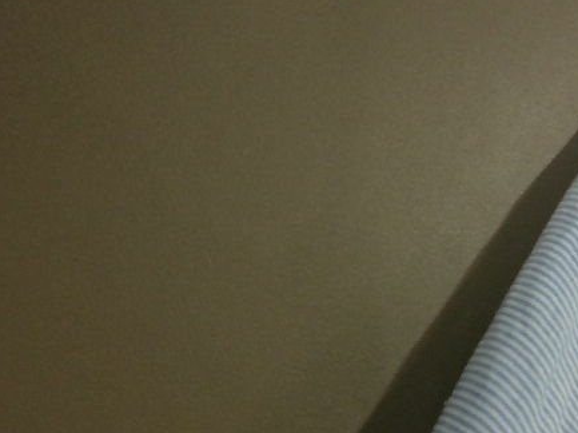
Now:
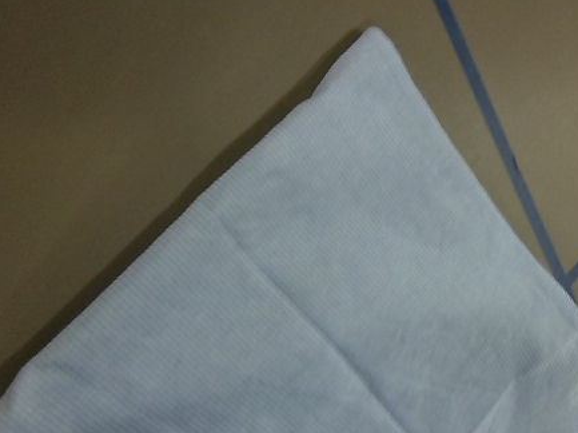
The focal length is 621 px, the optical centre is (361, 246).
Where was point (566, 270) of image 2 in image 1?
out of view
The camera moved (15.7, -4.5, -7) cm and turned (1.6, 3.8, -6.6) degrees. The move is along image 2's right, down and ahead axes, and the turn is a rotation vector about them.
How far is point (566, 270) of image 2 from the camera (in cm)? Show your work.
Match in image 1: out of view, so can't triangulate
Depth ~ 42.4 cm
